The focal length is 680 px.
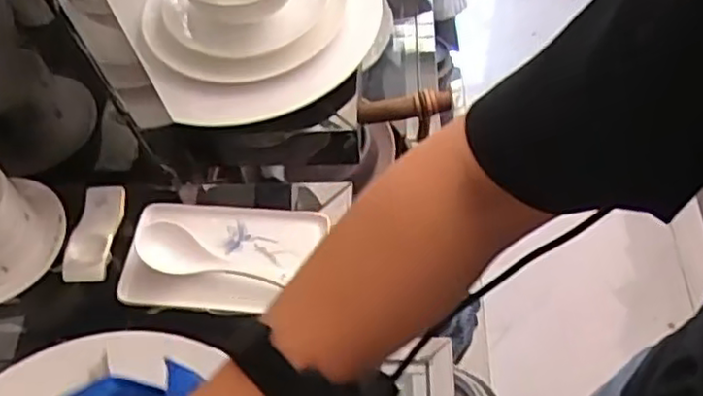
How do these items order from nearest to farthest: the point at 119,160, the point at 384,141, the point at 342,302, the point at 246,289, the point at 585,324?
1. the point at 342,302
2. the point at 246,289
3. the point at 119,160
4. the point at 384,141
5. the point at 585,324

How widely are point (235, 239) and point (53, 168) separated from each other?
170 millimetres

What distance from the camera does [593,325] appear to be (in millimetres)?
1505

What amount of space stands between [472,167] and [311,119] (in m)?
0.268

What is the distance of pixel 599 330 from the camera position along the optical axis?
151.4 centimetres

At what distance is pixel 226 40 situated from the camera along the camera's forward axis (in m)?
0.587

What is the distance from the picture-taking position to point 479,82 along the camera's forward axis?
9.354 feet

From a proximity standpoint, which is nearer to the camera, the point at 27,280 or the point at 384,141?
the point at 27,280

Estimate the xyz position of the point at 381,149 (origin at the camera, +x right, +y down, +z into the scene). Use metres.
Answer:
(0.036, -0.058, 0.814)

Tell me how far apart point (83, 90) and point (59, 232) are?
0.131 m

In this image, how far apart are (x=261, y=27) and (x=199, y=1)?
2.22 inches

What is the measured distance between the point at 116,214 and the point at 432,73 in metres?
1.186

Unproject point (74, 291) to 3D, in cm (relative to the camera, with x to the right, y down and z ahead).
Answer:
(-21.1, 7.1, 51.7)

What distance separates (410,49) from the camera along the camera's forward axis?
1.459 m

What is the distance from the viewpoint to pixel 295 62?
591 mm

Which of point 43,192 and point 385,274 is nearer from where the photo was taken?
point 385,274

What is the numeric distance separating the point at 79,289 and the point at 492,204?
1.102 ft

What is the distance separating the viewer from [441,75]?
1.637m

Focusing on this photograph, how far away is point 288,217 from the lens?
52.6 cm

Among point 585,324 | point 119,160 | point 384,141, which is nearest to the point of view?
point 119,160

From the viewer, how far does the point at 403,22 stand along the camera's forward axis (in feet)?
4.645

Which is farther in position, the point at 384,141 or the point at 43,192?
the point at 384,141

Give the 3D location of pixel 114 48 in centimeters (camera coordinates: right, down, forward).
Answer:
(-21.2, -13.4, 60.5)
